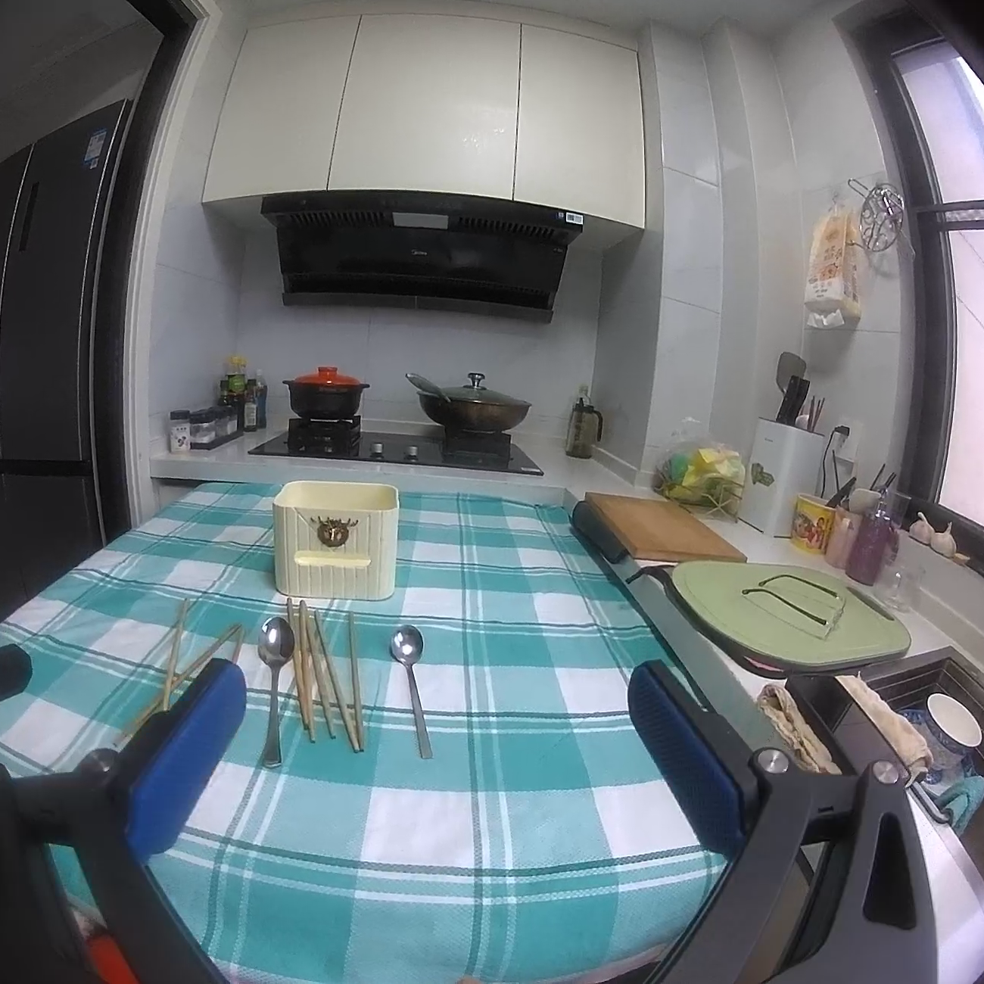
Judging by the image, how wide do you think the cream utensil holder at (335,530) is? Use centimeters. Looks like 15.4 cm.
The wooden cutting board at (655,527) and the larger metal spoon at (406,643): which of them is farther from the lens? The wooden cutting board is farther.
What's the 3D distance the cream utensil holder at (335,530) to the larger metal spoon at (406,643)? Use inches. About 6.5 in, straight-line.
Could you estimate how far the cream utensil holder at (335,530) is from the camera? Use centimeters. Somewhere near 55.2 cm.
